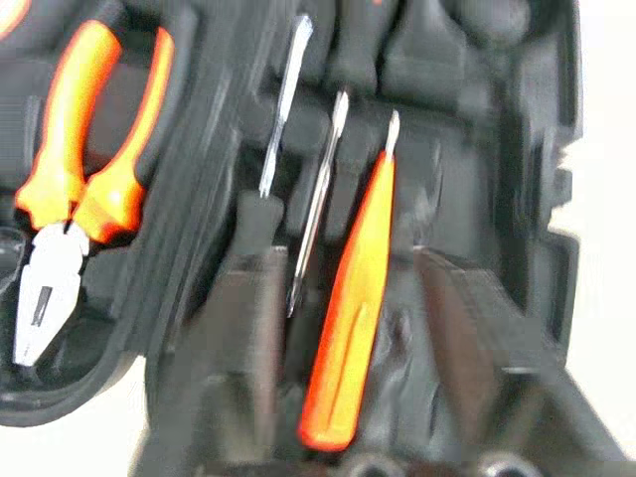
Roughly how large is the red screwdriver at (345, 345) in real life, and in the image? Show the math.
Real span ≈ 11.0 cm
Edges: (322, 450), (390, 153)
Span in pixels = √((390 - 322)² + (450 - 153)²) = 305 px
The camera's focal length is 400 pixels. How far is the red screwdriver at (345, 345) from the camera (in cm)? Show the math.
Distance from the camera = focal length · real span / span in pixels = 400 · 11.0 / 305 = 14.4 cm
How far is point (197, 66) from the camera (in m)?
0.160
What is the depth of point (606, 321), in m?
0.165
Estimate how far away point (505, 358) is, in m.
0.062
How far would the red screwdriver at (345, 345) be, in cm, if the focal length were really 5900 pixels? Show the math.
Distance from the camera = focal length · real span / span in pixels = 5900 · 11.0 / 305 = 212.8 cm
